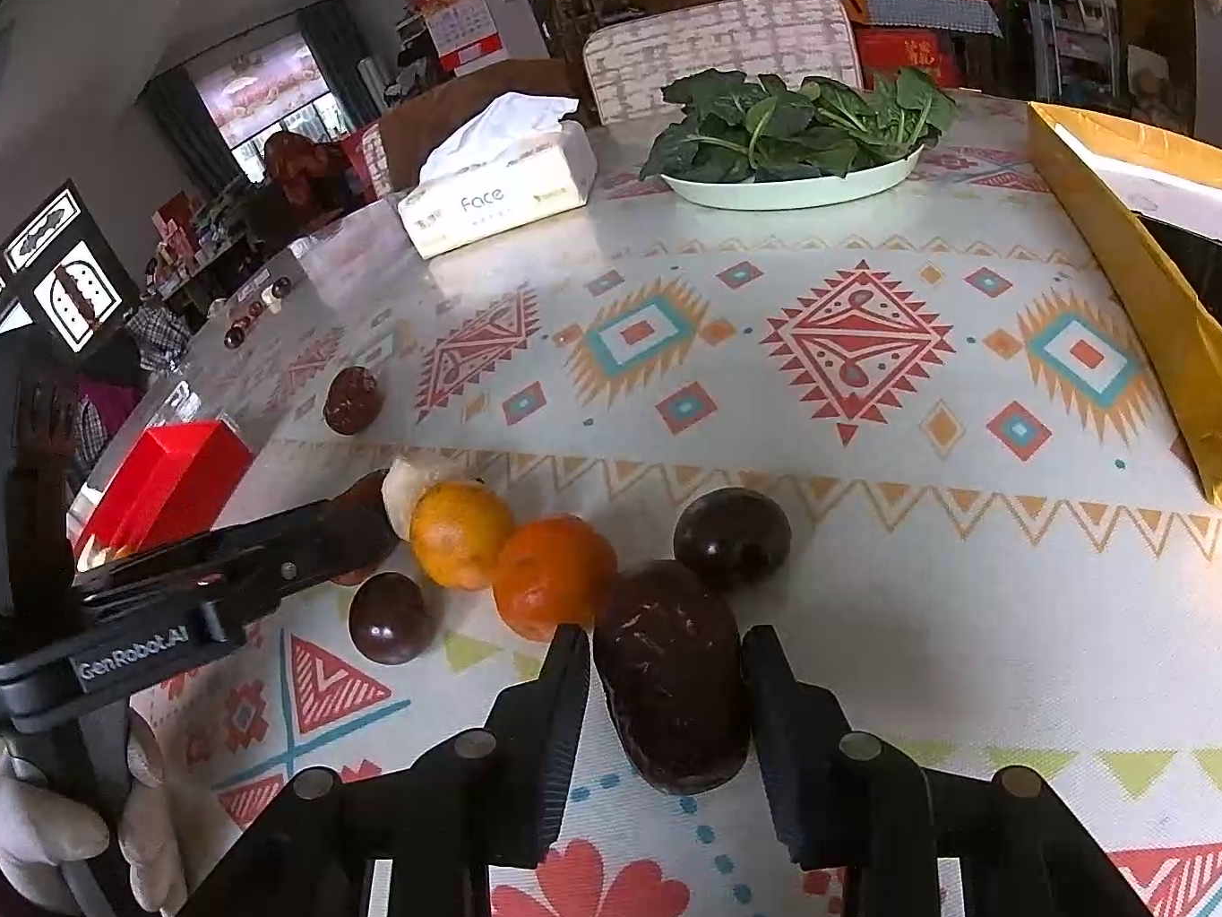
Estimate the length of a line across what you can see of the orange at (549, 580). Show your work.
True span ≈ 3.3 cm
Edges: (520, 634), (582, 520)
Span in pixels = √((582 - 520)² + (634 - 520)²) = 130 px
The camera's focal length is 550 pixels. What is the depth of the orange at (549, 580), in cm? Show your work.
Depth = focal length · true span / span in pixels = 550 · 3.3 / 130 = 14.0 cm
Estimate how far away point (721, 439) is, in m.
0.175
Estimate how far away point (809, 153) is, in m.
0.231
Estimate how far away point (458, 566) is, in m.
0.145
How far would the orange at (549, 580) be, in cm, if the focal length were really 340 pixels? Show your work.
Depth = focal length · true span / span in pixels = 340 · 3.3 / 130 = 8.6 cm
